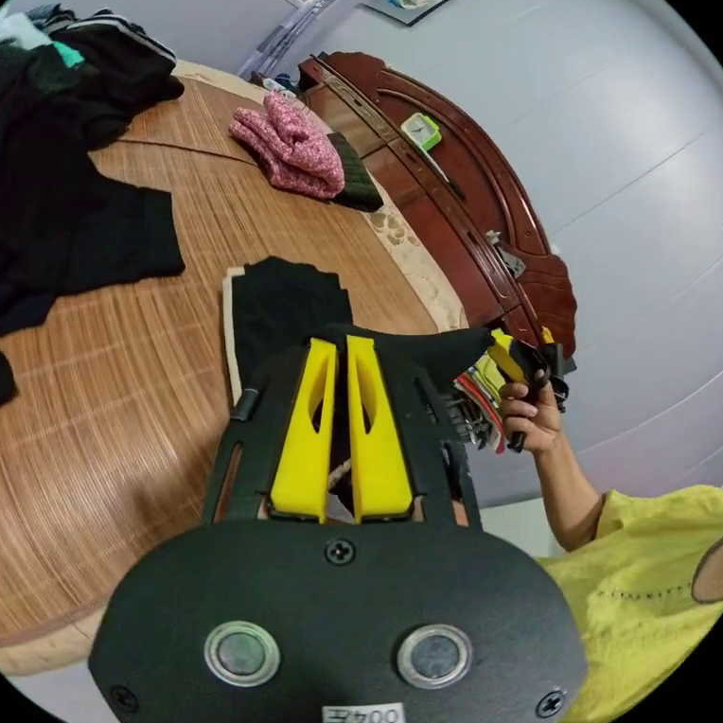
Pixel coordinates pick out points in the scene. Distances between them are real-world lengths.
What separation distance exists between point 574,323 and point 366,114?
1529 millimetres

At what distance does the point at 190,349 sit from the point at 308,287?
0.25 meters

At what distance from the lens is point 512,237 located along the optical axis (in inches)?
42.53

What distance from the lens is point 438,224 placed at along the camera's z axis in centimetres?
107.6

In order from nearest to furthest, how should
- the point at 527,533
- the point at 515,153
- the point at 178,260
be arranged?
the point at 178,260, the point at 527,533, the point at 515,153

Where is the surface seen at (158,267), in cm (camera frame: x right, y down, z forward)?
(-28.4, -13.0, 29.1)

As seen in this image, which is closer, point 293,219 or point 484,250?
point 293,219

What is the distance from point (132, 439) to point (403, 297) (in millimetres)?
850

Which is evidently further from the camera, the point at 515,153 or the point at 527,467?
the point at 527,467

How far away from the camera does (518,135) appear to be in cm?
91.8

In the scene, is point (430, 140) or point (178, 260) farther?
point (430, 140)

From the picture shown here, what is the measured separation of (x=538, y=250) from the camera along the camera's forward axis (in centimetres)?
104.4

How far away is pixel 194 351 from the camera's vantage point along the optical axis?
31.1 centimetres

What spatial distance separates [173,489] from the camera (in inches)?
8.91

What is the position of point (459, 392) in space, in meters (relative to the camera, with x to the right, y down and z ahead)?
(0.395, 0.125, 1.038)

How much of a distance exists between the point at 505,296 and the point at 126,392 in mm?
1276

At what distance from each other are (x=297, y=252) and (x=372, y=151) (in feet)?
3.17

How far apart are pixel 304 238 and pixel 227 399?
470 mm

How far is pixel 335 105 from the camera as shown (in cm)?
107.5

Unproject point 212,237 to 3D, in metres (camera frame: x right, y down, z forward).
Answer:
(-0.267, -0.224, 0.401)

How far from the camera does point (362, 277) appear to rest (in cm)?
75.4

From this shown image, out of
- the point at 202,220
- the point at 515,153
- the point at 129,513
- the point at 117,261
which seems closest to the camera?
the point at 129,513

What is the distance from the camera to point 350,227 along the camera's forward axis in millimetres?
859
